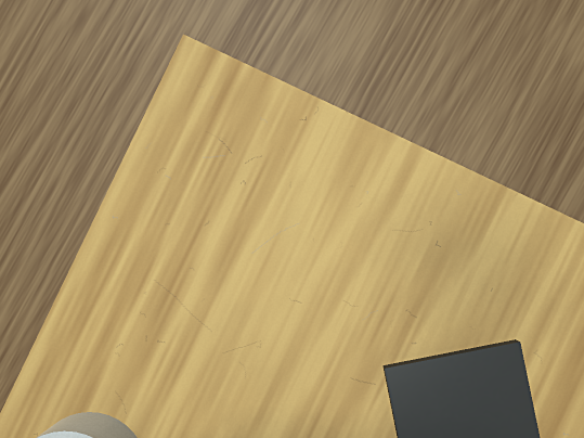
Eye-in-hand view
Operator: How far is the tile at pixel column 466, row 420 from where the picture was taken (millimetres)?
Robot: Around 180 mm
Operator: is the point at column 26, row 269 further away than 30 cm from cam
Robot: No
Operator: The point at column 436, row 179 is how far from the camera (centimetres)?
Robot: Around 18.9 cm
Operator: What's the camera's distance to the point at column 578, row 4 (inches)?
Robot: Around 7.6 in
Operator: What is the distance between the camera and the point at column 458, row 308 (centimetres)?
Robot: Around 18.7 cm
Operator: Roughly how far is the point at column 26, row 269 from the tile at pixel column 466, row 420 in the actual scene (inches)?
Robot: Around 7.8 in
